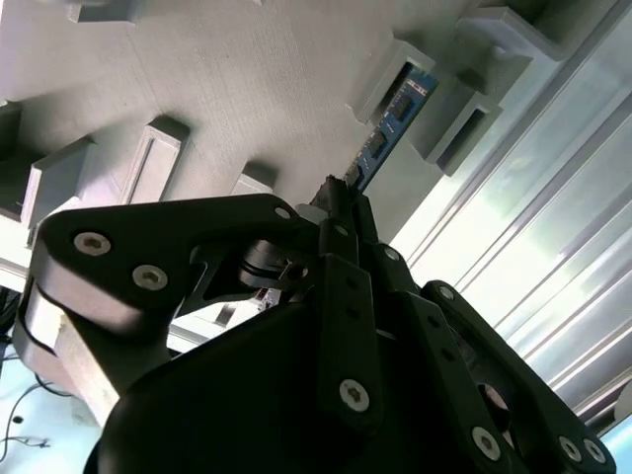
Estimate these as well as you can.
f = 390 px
Prompt: I need to know: is the grey holder plate at (228,80) nearer the camera than the spot at pixel (374,301) is? True or false?
Response: false

Prompt: I need the actual distance from the spot at pixel (416,295) to the grey holder plate at (228,80), not the on-screen one.
Response: 129 millimeters

Prompt: Can you see whether the spot at pixel (107,345) or the spot at pixel (416,295) is farther from the camera?
Response: the spot at pixel (416,295)

Prompt: Farther one, the spot at pixel (255,271) or the spot at pixel (43,263)?
Response: the spot at pixel (255,271)

Prompt: Q: distance between the spot at pixel (374,301) and the spot at pixel (43,263)?
Response: 81 millimeters

Prompt: Give me the range from the camera to the spot at pixel (142,166).
Response: 185 millimeters

